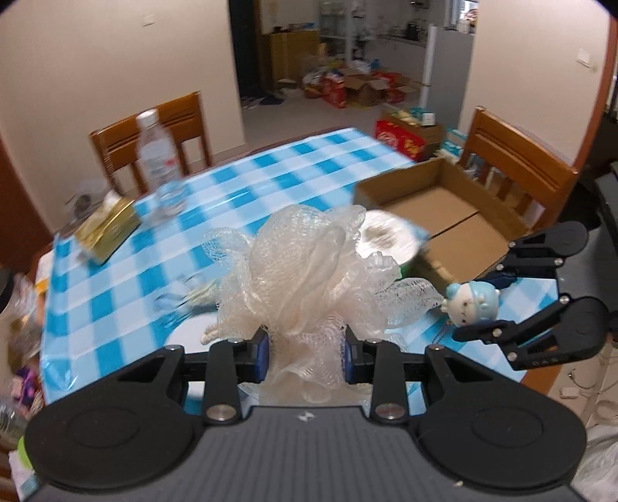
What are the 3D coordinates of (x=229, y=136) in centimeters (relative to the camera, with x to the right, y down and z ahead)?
(-61.1, -98.4, 210.6)

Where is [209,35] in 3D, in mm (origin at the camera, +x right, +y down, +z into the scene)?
(-667, -1548, 1452)

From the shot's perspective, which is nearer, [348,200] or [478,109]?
[348,200]

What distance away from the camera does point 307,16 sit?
3.050 metres

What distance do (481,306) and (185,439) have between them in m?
0.222

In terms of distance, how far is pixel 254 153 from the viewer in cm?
70.7

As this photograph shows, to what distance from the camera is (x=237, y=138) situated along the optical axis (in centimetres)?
215.5

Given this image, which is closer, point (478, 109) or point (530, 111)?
point (478, 109)

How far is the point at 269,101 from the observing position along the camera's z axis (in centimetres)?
318.2

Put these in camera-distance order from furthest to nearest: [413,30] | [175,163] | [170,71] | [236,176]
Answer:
1. [413,30]
2. [170,71]
3. [236,176]
4. [175,163]

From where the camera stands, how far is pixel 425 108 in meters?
2.064

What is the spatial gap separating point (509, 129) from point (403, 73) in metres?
3.982

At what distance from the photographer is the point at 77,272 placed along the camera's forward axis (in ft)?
1.488

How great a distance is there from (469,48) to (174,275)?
2302 mm

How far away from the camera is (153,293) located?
42.2 cm

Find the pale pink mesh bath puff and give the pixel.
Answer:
(305, 270)

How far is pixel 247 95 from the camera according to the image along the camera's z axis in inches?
130.82

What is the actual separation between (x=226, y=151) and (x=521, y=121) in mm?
2192
